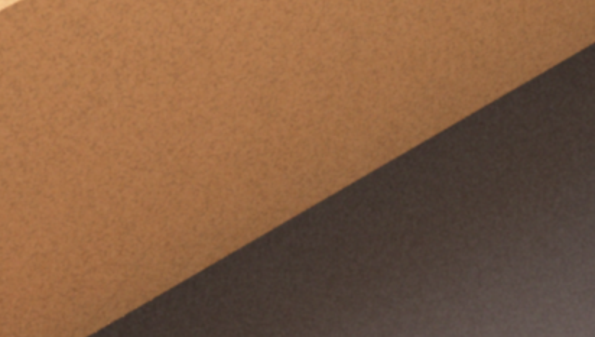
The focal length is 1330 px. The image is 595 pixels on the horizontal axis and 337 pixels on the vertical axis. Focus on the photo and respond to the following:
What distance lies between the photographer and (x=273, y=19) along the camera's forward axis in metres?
0.426

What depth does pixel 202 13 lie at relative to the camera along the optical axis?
1.328ft

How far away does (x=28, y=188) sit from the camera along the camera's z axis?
41.4cm

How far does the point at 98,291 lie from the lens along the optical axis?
47.5cm

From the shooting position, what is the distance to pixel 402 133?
1.697 ft

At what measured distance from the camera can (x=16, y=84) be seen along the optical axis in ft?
1.245

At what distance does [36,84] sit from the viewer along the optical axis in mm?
384

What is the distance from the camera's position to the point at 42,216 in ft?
1.401

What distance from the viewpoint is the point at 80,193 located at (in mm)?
430
